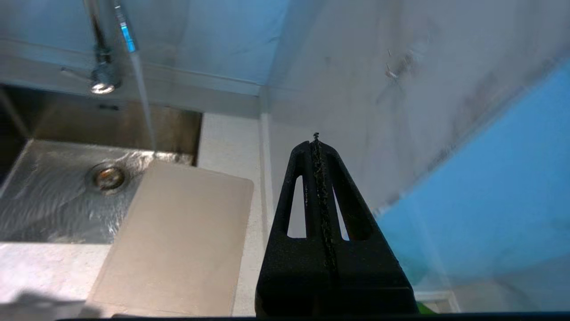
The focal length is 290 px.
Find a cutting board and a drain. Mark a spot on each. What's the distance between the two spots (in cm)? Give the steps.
Cutting board: at (169, 273), depth ≈ 52.6 cm
Drain: at (107, 177), depth ≈ 84.3 cm
Offset in the image plane ≈ 34.9 cm
Depth offset = 84.3 − 52.6 = 31.7 cm
Straight-line distance = √(offset in the image plane² + depth offset²) = √(34.9² + 31.7²) = 47.1 cm
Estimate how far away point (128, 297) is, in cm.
48.9
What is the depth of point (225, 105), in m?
0.83
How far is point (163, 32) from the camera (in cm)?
73.1
